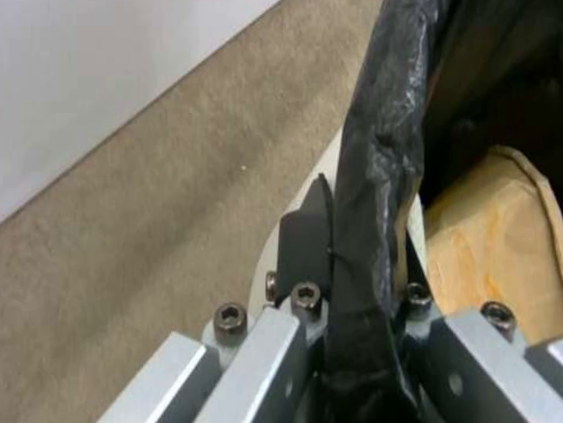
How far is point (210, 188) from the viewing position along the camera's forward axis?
1.680 ft

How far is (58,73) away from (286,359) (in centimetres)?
40.0

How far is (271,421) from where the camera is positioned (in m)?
0.07

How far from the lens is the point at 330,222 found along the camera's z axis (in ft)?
0.36

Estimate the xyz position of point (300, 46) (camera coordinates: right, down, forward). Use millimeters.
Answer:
(32, -203, 621)

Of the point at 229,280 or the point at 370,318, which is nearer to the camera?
the point at 370,318

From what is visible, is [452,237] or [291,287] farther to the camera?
[452,237]

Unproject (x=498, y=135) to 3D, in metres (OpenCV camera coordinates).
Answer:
(0.118, -0.031, 0.200)

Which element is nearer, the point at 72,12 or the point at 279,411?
the point at 279,411

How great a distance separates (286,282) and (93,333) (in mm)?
409

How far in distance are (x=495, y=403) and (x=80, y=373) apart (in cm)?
45.5

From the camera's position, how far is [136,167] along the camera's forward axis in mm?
492

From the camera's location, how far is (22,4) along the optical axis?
1.069 feet

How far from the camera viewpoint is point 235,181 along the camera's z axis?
1.726ft

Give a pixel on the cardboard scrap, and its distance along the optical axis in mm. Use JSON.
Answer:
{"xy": [504, 237], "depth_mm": 189}

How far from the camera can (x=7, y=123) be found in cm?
37.6

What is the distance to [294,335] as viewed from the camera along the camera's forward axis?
83mm

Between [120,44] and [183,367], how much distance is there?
0.41 metres
